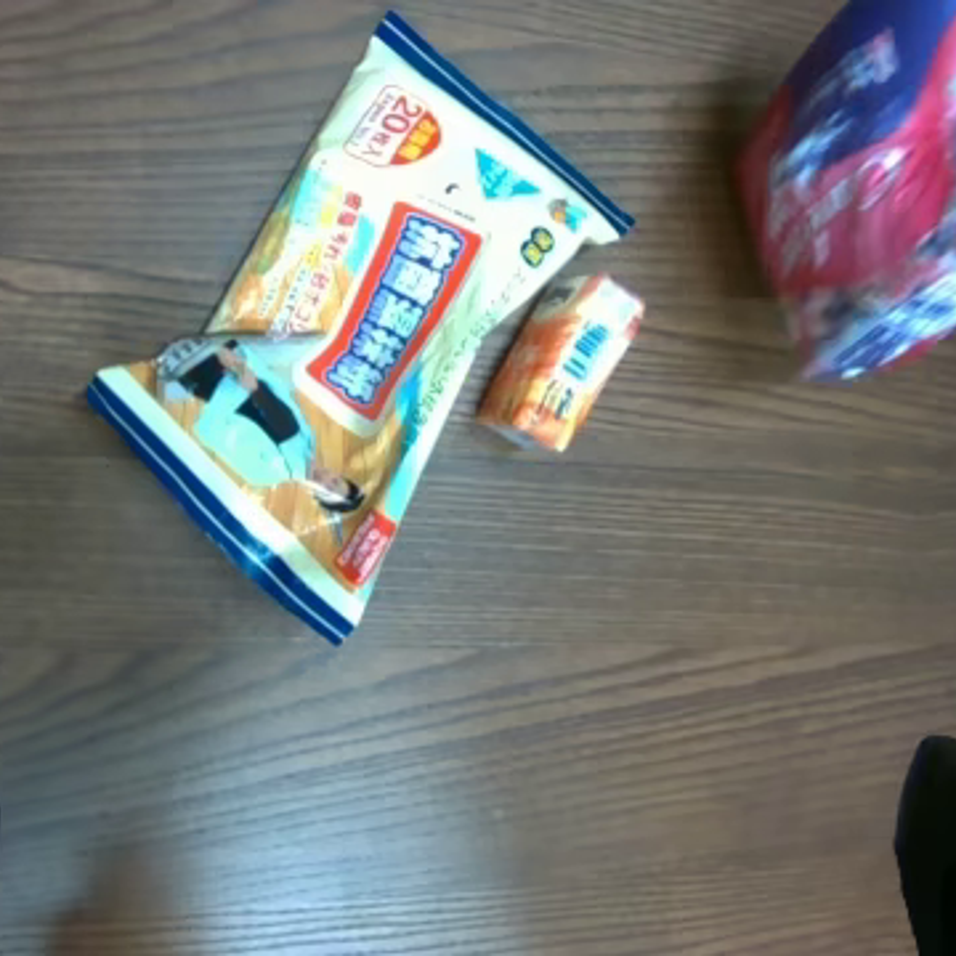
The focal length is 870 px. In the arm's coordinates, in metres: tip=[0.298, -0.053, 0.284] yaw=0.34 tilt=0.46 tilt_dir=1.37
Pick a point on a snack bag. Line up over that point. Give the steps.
Snack bag: pixel (282, 412)
Spot straight below the gripper: (267, 529)
Error right in the picture ≈ 0.007 m
Error up in the picture ≈ 0.044 m
Picture right, in the arm's axes = (cos(yaw), sin(yaw)) = (cos(0.34), sin(0.34)) = (0.943, 0.333)
Picture up, in the arm's axes = (-sin(yaw), cos(yaw)) = (-0.333, 0.943)
Move = error right × picture right + error up × picture up = 0.007 × (0.943, 0.333) + 0.044 × (-0.333, 0.943) = (-0.008, 0.044) m
Goal = tip + move = (0.298, -0.053) + (-0.008, 0.044) = (0.290, -0.009) m
Distance to move = √((-0.008)² + 0.044²) = 0.045 m
Lined up before moving (within 0.02 m)? 0.045 ≥ 0.02, so no
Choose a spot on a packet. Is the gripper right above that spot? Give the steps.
Packet: pixel (582, 322)
Spot straight below the gripper: (267, 529)
Error right in the picture ≈ 0.129 m
Error up in the picture ≈ 0.084 m
Picture right, in the arm's axes = (cos(yaw), sin(yaw)) = (cos(0.34), sin(0.34)) = (0.943, 0.333)
Picture up, in the arm's axes = (-sin(yaw), cos(yaw)) = (-0.333, 0.943)
Move = error right × picture right + error up × picture up = 0.129 × (0.943, 0.333) + 0.084 × (-0.333, 0.943) = (0.094, 0.122) m
Goal = tip + move = (0.298, -0.053) + (0.094, 0.122) = (0.392, 0.069) m
Distance to move = √(0.094² + 0.122²) = 0.154 m
Lined up (within 0.02 m)? 0.154 ≥ 0.02, so no
